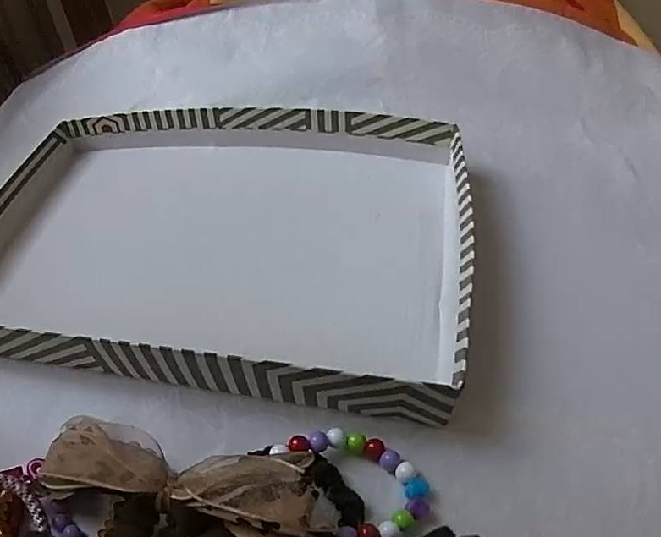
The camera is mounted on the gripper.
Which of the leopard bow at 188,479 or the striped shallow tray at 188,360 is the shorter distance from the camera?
leopard bow
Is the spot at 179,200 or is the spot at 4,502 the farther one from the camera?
spot at 179,200
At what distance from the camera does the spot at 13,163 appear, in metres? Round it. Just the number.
0.43
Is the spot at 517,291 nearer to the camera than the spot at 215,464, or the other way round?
spot at 215,464
